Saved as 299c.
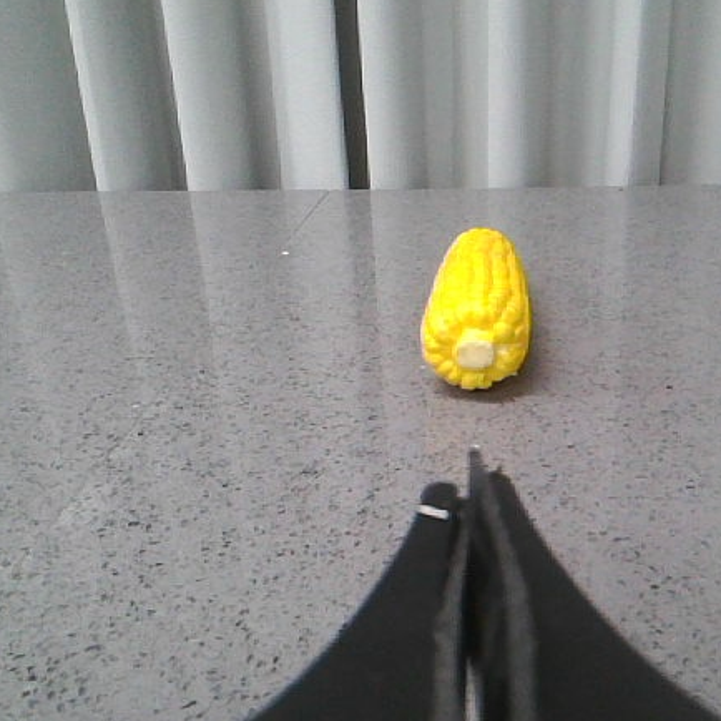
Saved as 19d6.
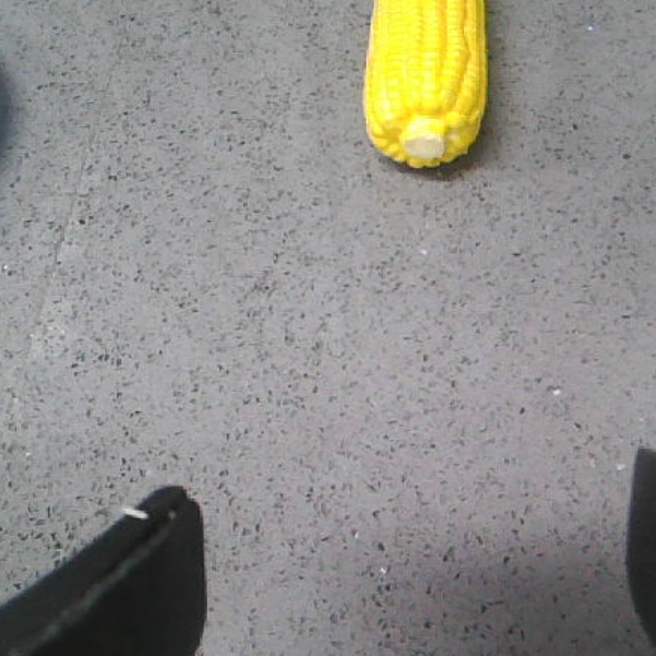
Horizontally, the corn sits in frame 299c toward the right.
